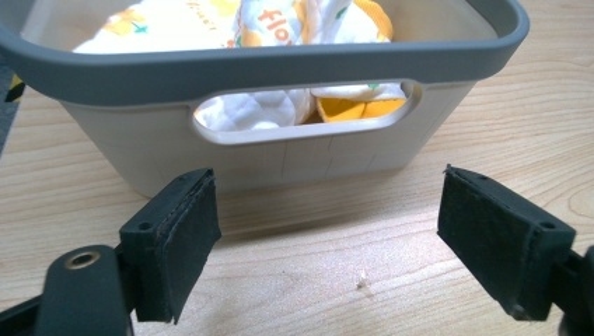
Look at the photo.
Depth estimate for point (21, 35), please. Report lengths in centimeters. I'd say 9.7 centimeters.
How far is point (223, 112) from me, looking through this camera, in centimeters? 12.5 centimeters, roughly.
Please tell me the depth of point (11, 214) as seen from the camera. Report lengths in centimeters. About 14.4 centimeters.
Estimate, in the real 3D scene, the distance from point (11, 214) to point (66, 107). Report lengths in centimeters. 8.8 centimeters
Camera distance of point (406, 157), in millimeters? About 169 millimeters.
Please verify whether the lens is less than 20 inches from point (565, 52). yes
